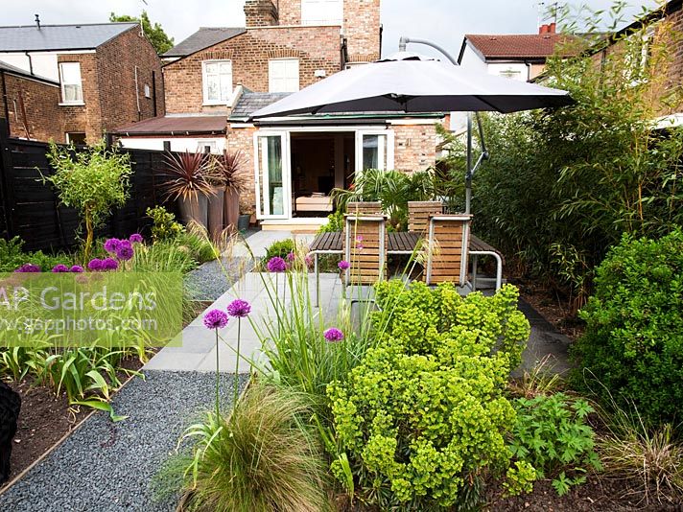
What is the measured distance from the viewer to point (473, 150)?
6947mm

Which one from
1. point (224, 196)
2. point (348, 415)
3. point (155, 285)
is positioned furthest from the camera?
point (224, 196)

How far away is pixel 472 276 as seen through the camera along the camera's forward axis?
475 centimetres

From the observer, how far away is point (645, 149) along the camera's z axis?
10.6 feet

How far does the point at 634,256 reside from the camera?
8.60 ft

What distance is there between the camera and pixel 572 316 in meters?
4.45

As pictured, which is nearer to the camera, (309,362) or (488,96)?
(309,362)

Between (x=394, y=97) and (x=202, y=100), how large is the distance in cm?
1472

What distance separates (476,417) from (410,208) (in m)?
3.96

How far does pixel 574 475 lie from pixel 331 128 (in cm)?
990

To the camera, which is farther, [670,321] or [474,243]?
[474,243]

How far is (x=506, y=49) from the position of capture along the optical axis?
2103 centimetres

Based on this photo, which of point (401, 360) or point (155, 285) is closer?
point (401, 360)

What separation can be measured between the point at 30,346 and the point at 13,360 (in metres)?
0.14

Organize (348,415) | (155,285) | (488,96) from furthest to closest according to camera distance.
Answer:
(155,285), (488,96), (348,415)

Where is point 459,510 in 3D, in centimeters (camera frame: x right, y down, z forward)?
(47, 102, 184)

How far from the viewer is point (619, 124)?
3.37 meters

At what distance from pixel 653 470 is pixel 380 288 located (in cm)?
153

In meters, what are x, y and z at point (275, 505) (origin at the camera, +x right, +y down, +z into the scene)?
(-0.26, 0.99, 1.83)

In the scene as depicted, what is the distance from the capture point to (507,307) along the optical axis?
8.53ft

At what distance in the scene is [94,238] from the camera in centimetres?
650

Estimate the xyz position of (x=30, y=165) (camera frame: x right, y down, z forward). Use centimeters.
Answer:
(-371, -108, 546)

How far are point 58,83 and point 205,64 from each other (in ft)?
22.2
